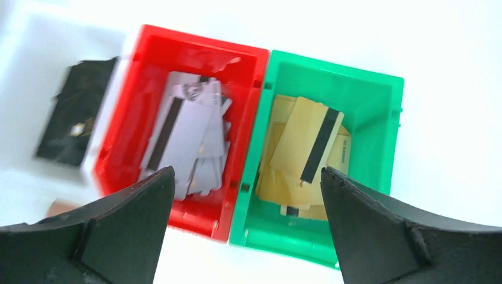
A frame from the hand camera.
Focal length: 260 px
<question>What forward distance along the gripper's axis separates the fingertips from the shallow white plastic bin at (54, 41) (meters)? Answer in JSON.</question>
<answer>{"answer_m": 0.168}</answer>
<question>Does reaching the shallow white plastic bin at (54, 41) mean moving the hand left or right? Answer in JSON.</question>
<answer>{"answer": "left"}</answer>
